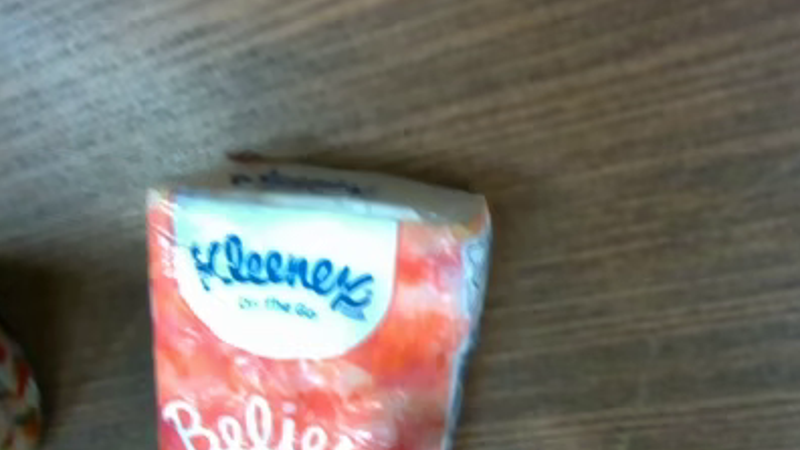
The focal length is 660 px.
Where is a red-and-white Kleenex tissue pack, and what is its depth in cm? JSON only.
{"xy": [320, 265], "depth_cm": 10.3}
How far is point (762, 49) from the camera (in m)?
0.102
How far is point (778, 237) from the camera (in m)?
0.111
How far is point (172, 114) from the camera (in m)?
0.127
